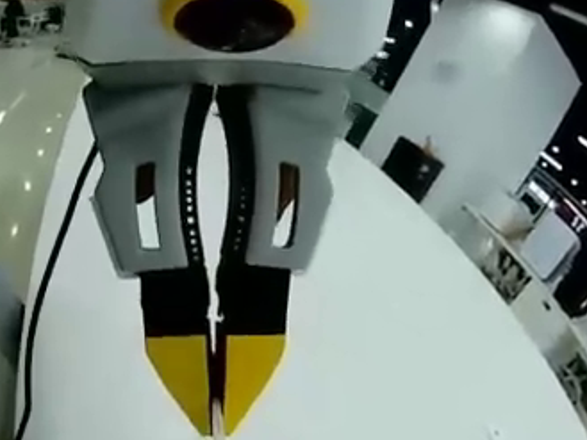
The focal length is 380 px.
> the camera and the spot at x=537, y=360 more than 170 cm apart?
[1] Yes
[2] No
2
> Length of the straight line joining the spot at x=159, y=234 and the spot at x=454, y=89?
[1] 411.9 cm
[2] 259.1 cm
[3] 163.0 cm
2
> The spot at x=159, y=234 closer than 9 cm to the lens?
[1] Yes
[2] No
2
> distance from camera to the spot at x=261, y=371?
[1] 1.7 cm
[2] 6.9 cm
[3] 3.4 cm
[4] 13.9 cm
4
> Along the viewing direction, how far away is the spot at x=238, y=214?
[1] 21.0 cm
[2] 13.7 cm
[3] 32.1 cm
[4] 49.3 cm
2
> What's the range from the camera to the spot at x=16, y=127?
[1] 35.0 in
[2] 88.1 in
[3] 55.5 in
2
